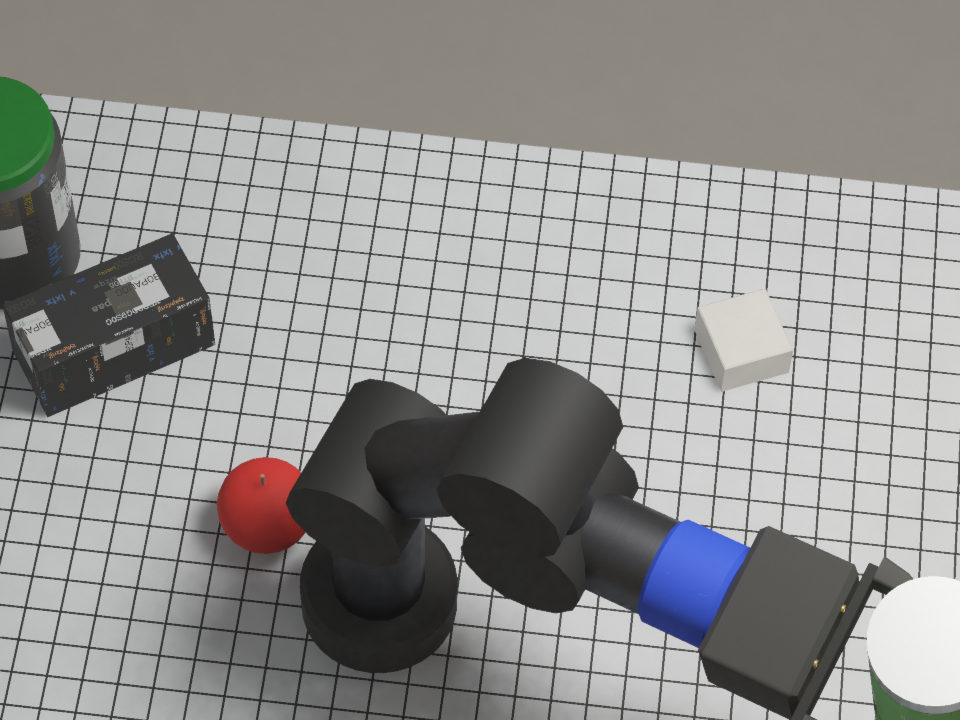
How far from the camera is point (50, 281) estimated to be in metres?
1.968

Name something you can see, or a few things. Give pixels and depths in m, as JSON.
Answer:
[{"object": "box", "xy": [110, 324], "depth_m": 1.910}]

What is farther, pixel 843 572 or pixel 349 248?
pixel 349 248

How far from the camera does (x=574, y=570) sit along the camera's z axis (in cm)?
166.5

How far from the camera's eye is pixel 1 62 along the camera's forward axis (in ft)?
10.246

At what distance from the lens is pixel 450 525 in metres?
1.906

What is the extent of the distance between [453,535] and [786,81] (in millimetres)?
1327

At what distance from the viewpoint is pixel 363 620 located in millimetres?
1833

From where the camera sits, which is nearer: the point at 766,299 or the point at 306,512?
the point at 306,512

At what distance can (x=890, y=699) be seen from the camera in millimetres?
1549

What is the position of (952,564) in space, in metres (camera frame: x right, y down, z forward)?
(0.296, 0.128, 1.897)

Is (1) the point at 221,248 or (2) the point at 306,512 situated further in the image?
(1) the point at 221,248

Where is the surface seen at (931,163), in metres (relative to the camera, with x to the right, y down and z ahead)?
(0.458, -0.199, 3.074)

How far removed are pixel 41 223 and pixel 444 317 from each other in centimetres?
27.0

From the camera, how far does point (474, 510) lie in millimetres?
1619

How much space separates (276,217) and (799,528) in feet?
1.342

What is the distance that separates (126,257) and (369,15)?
4.146ft

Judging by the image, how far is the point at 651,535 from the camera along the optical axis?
1.664 metres
